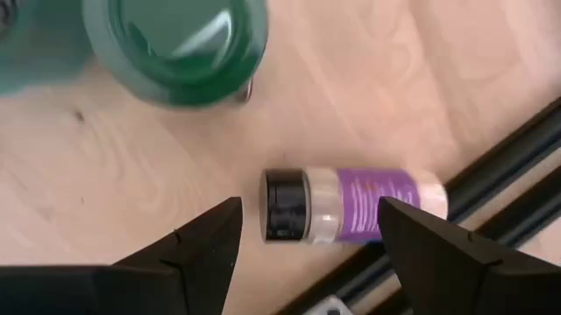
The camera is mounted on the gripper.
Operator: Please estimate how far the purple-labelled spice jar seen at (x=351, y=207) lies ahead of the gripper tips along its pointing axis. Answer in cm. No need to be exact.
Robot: 4 centimeters.
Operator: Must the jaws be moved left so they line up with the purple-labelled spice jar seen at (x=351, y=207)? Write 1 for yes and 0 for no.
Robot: 0
